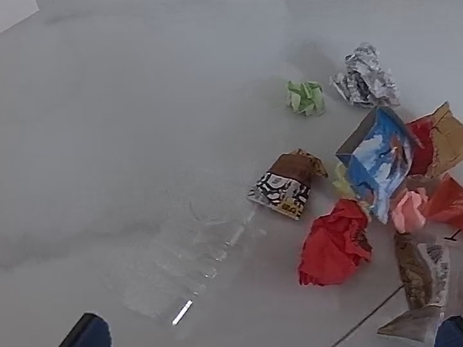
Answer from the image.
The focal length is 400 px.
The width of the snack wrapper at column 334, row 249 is 4.7 cm.
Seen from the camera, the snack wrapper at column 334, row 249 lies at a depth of 27.7 cm.
